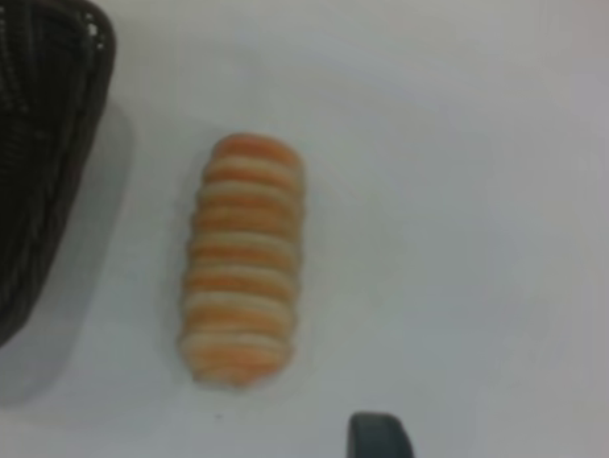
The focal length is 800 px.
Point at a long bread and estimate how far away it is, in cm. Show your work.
Position in the image: (241, 275)
Endpoints: (231, 386), (257, 135)
Size in pixels = √((257 − 231)² + (386 − 135)²) = 252 px
Actual size ≈ 14.1 cm
Distance = focal length × actual size ÷ size in pixels = 800 × 14.1 ÷ 252 = 44.8 cm
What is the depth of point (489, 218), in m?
0.48
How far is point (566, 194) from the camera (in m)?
0.49
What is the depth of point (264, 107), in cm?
50.3
